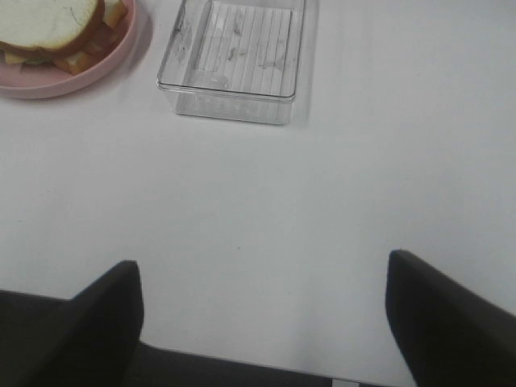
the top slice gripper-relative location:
left 21.3 centimetres, up 6.7 centimetres, forward 33.8 centimetres
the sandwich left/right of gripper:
left
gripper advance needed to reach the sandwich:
33.8 centimetres
